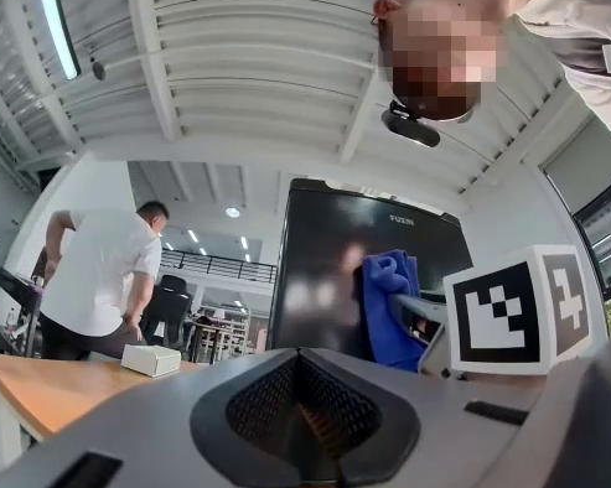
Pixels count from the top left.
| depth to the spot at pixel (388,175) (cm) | 214 |
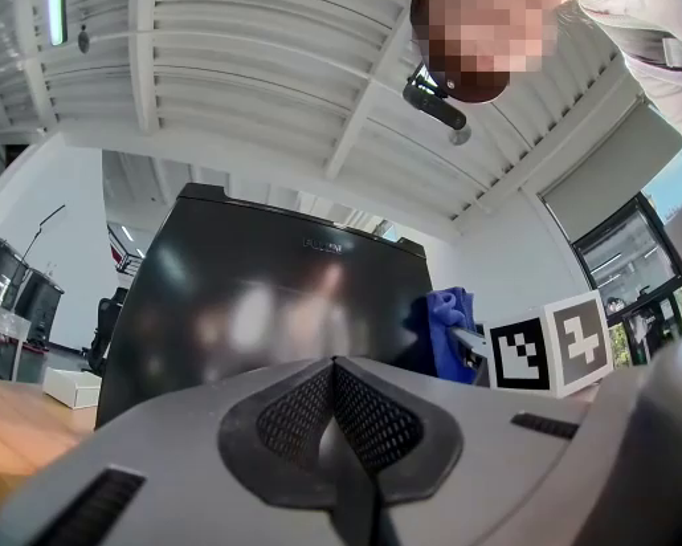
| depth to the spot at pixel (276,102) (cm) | 136 |
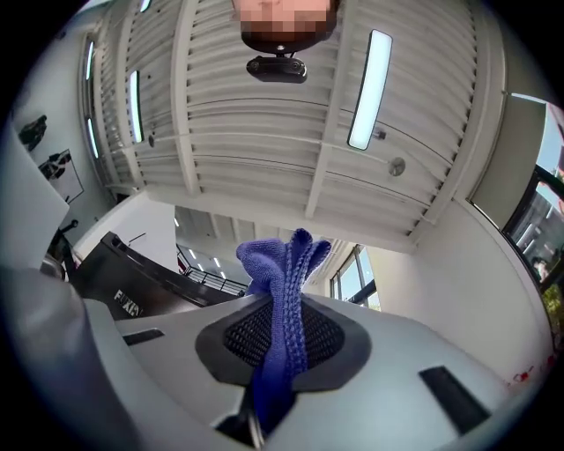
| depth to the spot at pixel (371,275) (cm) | 337 |
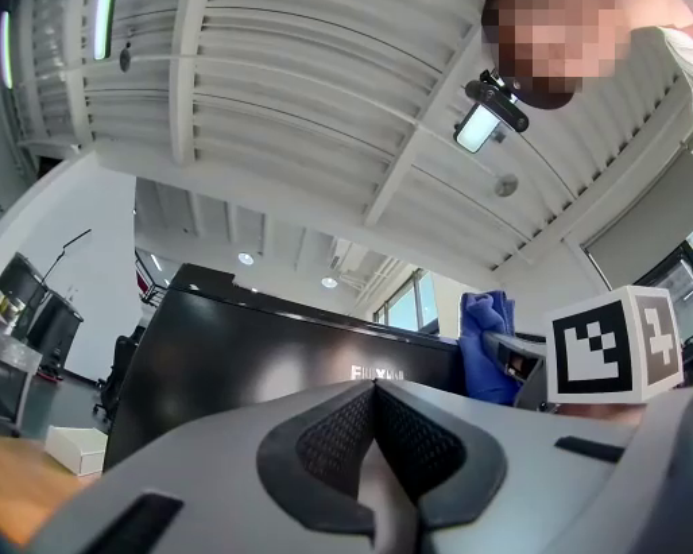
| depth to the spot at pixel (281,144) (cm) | 162 |
